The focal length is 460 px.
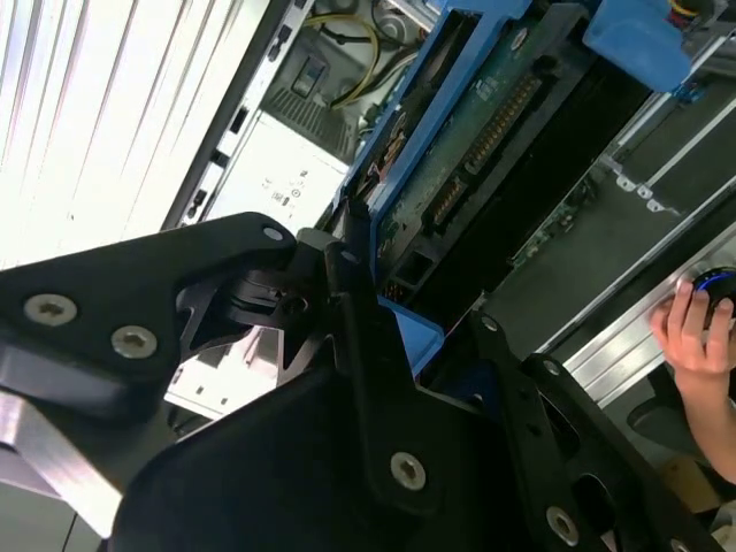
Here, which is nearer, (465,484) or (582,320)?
(465,484)

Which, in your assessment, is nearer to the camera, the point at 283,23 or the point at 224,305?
the point at 224,305

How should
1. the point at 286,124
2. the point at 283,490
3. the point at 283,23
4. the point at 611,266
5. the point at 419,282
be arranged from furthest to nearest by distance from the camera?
1. the point at 611,266
2. the point at 286,124
3. the point at 283,23
4. the point at 419,282
5. the point at 283,490

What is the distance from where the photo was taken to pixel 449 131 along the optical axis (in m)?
0.13

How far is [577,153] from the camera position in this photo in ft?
0.35

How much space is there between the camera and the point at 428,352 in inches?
4.92

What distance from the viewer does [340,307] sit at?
92 millimetres

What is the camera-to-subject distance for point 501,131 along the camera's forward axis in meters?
0.11

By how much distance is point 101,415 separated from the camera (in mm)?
64

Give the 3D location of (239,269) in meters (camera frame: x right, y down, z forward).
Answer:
(-0.026, -0.001, 0.096)

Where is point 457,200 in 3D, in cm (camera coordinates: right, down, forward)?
(2.3, -1.9, 11.6)

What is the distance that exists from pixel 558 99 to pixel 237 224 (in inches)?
3.07

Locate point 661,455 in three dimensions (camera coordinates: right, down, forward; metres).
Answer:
(1.318, 0.811, 2.008)

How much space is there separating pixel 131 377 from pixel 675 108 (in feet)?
1.80

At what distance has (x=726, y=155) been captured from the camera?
34.9 cm

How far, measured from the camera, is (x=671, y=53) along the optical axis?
0.09 meters

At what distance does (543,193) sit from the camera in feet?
0.36

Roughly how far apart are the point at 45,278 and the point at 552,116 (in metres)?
0.10

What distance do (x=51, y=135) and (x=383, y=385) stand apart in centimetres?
56.9

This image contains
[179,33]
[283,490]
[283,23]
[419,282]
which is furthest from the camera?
[179,33]

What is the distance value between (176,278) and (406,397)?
4.6cm

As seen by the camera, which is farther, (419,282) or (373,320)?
(419,282)

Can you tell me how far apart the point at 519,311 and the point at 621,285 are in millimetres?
129
